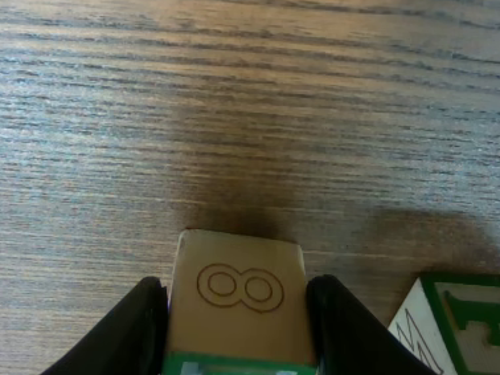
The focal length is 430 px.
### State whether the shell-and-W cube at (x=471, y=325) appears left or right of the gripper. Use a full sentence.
With the gripper as reference, the shell-and-W cube at (x=471, y=325) sits to the right.

